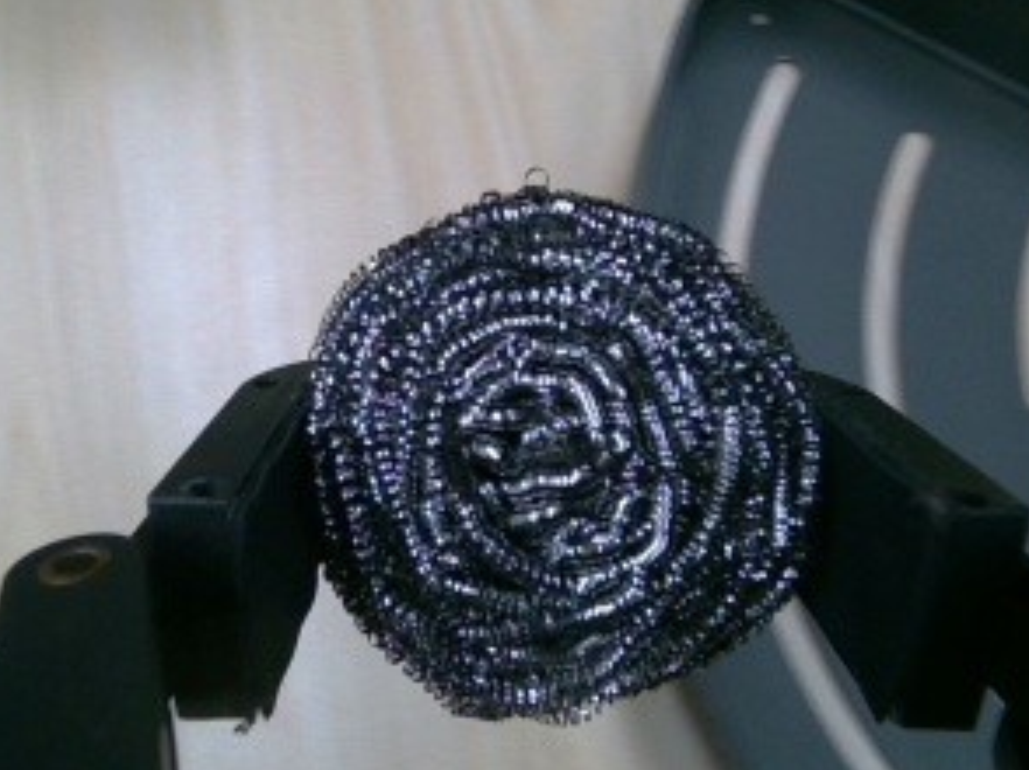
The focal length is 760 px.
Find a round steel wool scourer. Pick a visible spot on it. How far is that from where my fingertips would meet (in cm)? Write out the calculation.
Where the fingertips would meet: pixel (531, 400), depth ≈ 11.2 cm
Round steel wool scourer: pixel (561, 432), depth ≈ 6.4 cm
Ahead = object depth - fingertip depth = 6.4 - 11.2 = -4.8 cm
Right of the fingertips ≈ -0.1 cm
Down from the fingertips ≈ 0.0 cm
Straight-line distance = √(ahead² + right² + down²) = √((-4.8)² + (-0.1)² + 0.0²) = 4.8 cm
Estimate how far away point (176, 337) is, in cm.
21.7
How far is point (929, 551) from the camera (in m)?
0.063
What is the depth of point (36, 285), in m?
0.222
